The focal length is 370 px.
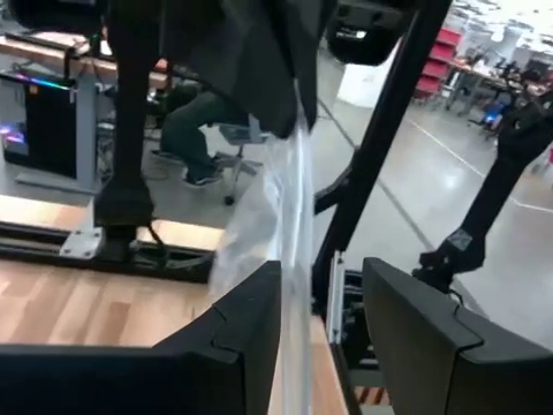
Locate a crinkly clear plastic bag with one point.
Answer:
[287, 219]

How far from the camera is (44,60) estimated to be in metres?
1.751

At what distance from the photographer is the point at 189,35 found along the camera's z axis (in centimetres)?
15.0

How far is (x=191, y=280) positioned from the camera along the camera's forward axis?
657 mm

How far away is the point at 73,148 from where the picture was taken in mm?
2090

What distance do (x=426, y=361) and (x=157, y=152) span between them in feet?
9.697

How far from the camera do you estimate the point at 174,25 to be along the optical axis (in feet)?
0.487

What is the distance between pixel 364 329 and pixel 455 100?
5.673m

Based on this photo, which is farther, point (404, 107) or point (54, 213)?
point (54, 213)

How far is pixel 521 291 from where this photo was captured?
2514mm

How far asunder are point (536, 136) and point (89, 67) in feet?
6.184

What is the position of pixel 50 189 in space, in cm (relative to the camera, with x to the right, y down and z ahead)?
(-125.7, -9.8, 208.3)

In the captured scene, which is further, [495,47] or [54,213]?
[495,47]

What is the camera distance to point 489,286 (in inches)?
96.48

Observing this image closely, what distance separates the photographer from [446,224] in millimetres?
3148

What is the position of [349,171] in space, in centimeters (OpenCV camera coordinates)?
(11.6, -5.7, 59.1)

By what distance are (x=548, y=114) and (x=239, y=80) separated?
1.956 feet

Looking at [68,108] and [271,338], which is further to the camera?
[68,108]
